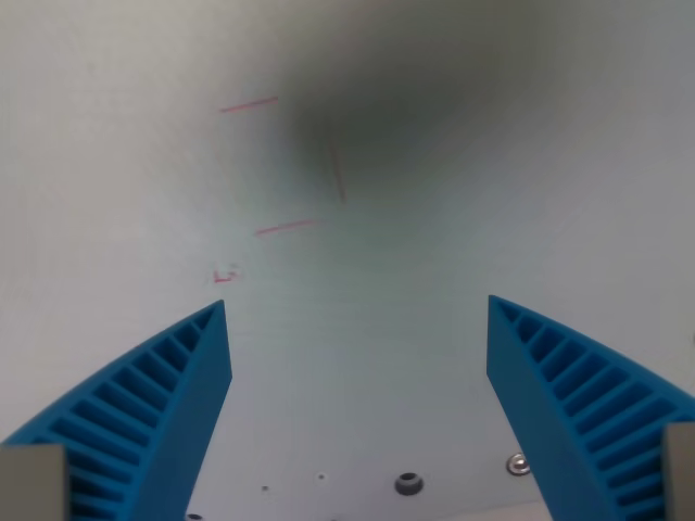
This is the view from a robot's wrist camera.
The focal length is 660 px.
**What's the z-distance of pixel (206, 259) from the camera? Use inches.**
roughly 14.5 in

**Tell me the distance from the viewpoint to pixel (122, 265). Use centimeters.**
roughly 37.0 cm

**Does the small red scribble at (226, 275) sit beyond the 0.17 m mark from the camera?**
yep

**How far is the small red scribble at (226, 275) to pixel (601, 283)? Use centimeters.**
roughly 21.3 cm

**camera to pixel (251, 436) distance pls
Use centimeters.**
roughly 41.6 cm

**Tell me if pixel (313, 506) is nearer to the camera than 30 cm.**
nope

